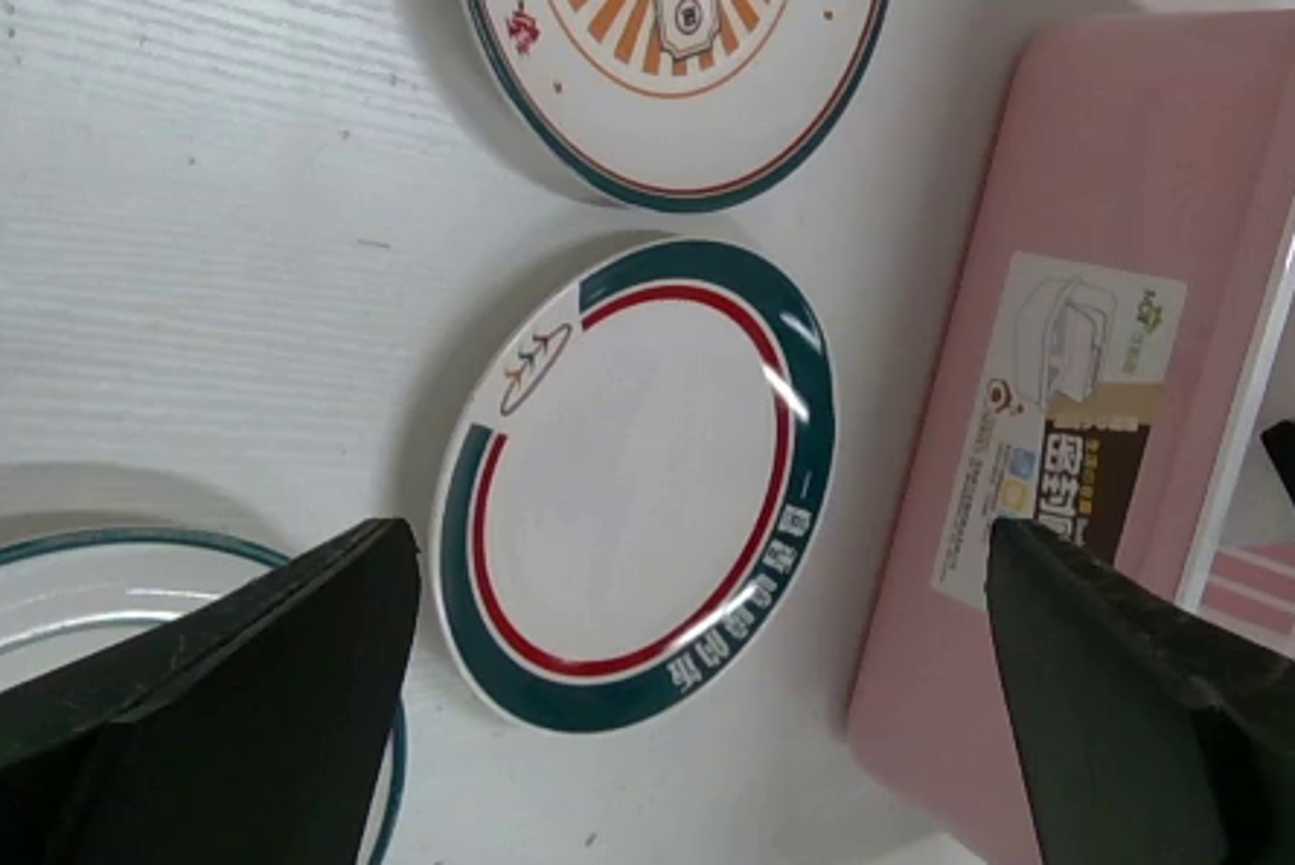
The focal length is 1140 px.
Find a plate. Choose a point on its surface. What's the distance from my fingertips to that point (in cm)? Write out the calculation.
Where the fingertips would meet: at (694, 542), depth ≈ 14.9 cm
Plate: at (644, 444), depth ≈ 39.5 cm
Ahead = object depth − fingertip depth = 39.5 − 14.9 = 24.6 cm
Right of the fingertips ≈ -2.7 cm
Down from the fingertips ≈ -0.7 cm
Straight-line distance = √(ahead² + right² + down²) = √(24.6² + (-2.7)² + (-0.7)²) = 24.8 cm
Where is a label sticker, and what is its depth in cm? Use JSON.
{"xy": [1069, 394], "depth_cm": 45.5}
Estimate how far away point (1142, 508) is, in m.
0.428
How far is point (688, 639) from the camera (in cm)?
43.5
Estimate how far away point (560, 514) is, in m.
0.378
